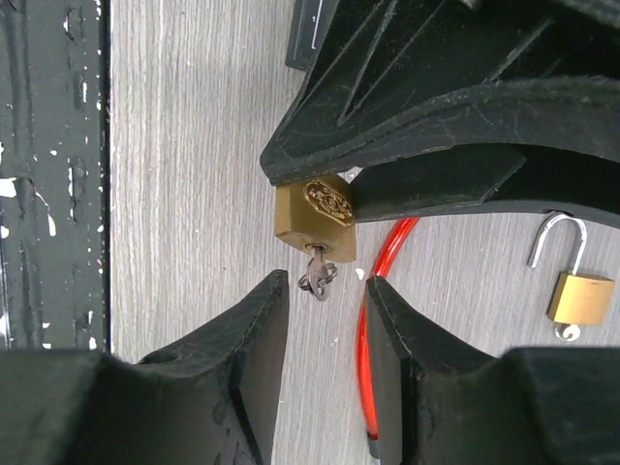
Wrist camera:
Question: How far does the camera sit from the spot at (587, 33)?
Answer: 6.7 cm

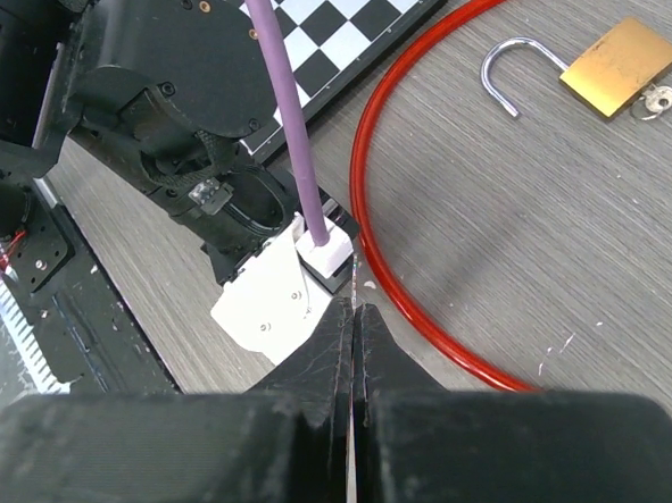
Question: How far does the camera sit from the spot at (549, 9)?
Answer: 39.0 cm

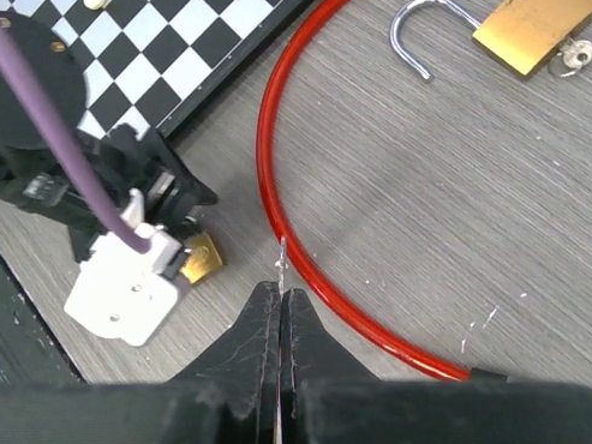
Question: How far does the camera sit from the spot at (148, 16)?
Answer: 47.2 cm

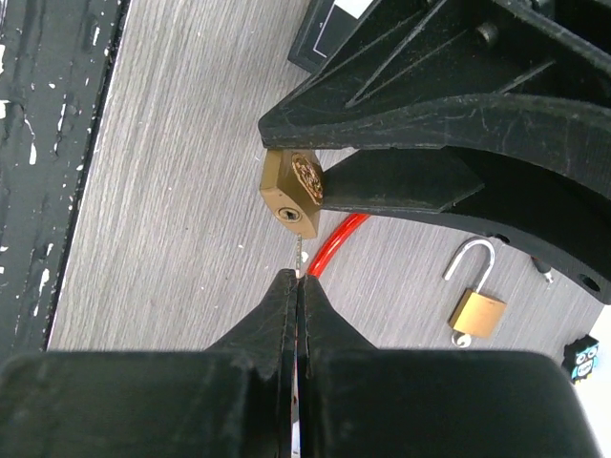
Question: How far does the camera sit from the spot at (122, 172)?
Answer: 30.6 cm

